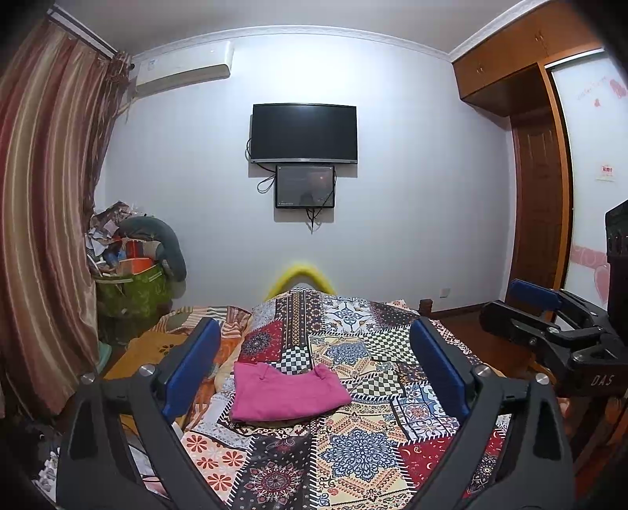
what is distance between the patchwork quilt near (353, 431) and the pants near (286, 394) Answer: About 17 cm
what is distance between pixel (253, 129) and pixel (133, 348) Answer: About 146 cm
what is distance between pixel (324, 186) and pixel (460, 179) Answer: About 121 cm
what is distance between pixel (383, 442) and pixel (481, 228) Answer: About 216 cm
